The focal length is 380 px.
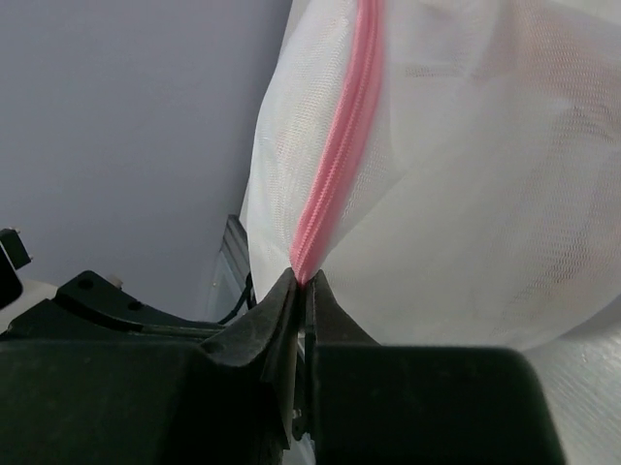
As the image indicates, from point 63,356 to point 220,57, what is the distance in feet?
1.971

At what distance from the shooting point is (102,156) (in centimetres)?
55.1

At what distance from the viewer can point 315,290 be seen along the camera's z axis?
0.382 ft

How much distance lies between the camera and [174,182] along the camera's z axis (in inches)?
24.20

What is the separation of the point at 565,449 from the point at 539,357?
0.046 meters

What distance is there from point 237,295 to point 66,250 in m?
0.274

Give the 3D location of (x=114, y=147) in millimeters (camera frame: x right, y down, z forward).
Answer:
(-298, -121, 553)

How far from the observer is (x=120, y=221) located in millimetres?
605

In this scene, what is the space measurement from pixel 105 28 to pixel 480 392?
23.74 inches

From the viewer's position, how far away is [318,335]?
83 mm

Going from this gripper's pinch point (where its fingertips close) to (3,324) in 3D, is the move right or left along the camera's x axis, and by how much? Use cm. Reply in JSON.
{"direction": "left", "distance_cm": 15.4}

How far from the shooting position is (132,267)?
0.649 meters

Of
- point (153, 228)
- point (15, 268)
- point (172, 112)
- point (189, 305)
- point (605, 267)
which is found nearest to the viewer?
point (605, 267)

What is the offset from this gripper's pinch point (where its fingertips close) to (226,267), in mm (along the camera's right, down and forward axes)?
(-156, 47, 521)

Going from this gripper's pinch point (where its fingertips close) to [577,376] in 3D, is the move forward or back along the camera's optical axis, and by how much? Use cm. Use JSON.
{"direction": "forward", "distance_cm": 4.3}

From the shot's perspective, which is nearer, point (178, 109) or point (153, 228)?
point (178, 109)

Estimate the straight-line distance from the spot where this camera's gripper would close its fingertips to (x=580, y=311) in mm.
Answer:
135

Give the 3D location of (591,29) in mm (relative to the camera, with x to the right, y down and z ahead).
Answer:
(131, -97, 181)

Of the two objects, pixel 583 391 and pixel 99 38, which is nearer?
pixel 583 391

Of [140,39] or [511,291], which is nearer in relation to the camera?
[511,291]

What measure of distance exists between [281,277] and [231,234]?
55.5cm

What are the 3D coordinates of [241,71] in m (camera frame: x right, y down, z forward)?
(-0.118, -0.243, 0.579)

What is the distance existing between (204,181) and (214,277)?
0.643 feet

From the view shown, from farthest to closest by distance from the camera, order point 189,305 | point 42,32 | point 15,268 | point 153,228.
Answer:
1. point 189,305
2. point 153,228
3. point 42,32
4. point 15,268

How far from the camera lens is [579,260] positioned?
169 mm

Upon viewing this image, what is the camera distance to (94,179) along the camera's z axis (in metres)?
0.561

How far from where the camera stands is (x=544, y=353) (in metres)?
0.207
